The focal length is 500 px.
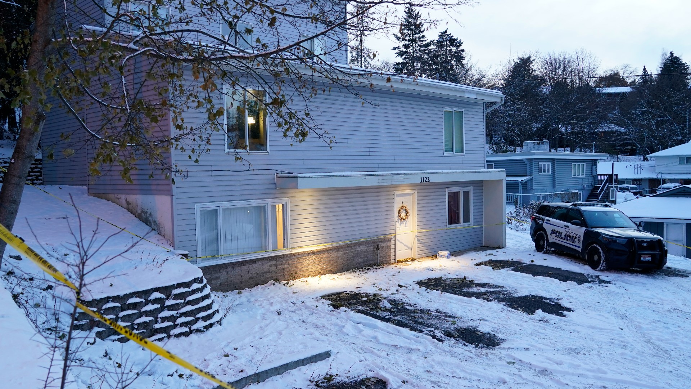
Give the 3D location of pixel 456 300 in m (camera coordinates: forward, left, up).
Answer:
(11.22, -2.50, -2.39)

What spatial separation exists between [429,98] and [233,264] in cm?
879

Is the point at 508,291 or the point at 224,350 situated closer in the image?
the point at 224,350

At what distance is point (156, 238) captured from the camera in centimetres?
1141

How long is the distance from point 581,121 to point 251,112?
48632 millimetres

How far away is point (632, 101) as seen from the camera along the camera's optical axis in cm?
5878

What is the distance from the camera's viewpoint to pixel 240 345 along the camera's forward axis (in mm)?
8031

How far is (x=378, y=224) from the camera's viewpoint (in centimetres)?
1558

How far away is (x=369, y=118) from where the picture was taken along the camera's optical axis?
15047mm

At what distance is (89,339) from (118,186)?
6.80 meters

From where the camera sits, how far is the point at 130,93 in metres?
12.3

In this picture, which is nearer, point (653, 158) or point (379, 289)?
point (379, 289)

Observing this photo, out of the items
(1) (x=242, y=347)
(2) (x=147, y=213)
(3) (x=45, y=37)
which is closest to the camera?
(3) (x=45, y=37)

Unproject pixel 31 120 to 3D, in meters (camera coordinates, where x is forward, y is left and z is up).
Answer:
(6.14, 3.87, 0.91)

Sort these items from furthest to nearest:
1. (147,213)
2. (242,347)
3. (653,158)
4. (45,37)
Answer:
(653,158) > (147,213) > (242,347) > (45,37)

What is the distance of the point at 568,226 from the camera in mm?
15898

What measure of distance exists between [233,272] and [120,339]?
467cm

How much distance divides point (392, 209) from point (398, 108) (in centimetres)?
324

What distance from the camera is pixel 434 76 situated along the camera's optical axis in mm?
44875

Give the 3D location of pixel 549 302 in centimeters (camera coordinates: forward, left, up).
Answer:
(1111, -456, -242)

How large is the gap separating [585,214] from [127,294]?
43.6ft

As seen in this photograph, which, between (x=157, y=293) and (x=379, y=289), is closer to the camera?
(x=157, y=293)

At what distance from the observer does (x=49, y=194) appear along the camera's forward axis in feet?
42.8
